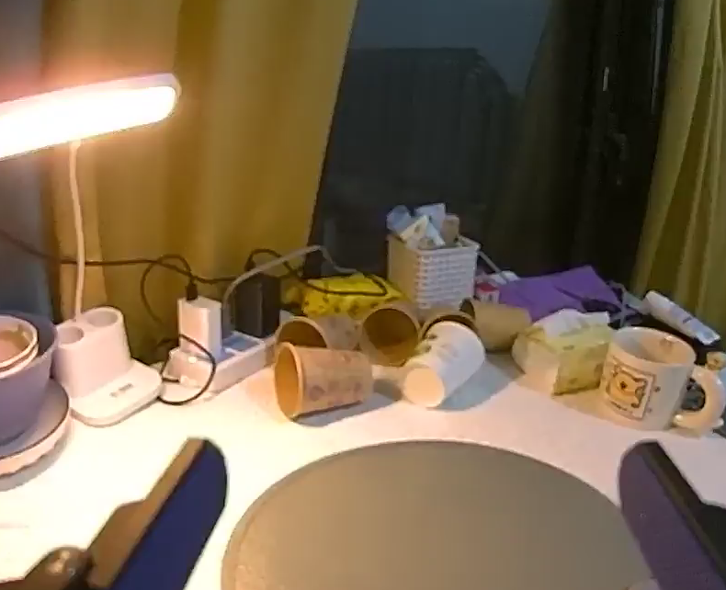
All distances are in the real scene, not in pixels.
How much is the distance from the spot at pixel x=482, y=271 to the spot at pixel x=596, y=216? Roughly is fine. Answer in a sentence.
From the spot at pixel x=482, y=271 to the spot at pixel x=596, y=216 it is 60cm.
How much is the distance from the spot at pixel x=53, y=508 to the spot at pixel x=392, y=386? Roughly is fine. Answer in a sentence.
From the spot at pixel x=53, y=508 to the spot at pixel x=392, y=386 it is 39cm.
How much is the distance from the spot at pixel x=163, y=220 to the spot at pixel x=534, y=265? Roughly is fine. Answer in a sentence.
From the spot at pixel x=163, y=220 to the spot at pixel x=534, y=265 it is 103cm.
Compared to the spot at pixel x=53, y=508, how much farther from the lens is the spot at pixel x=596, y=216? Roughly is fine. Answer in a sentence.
The depth of the spot at pixel x=596, y=216 minus the depth of the spot at pixel x=53, y=508 comes out to 96cm.
